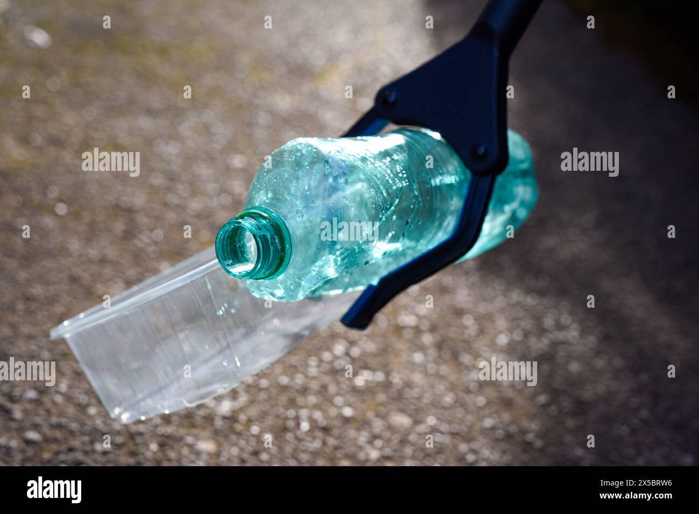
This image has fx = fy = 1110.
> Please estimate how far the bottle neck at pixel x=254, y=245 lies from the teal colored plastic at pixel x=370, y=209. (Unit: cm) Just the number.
5.5
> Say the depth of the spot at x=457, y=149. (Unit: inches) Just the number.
21.2
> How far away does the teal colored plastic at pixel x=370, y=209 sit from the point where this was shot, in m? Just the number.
0.500
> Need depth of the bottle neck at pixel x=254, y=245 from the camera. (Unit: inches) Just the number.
19.1
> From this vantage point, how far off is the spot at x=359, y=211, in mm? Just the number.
492
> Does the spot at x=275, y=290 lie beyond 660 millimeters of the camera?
No.
